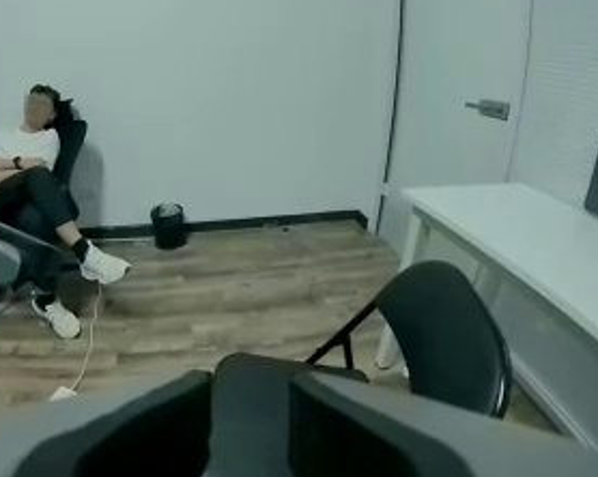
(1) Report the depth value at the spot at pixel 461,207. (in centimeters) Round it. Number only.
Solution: 93
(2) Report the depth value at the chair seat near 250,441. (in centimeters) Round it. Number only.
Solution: 64
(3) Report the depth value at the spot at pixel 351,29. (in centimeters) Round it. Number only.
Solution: 186
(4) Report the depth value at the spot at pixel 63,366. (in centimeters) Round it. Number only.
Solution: 112
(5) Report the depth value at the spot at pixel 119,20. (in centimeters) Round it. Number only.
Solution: 148
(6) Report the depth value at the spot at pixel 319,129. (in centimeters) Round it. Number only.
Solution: 211
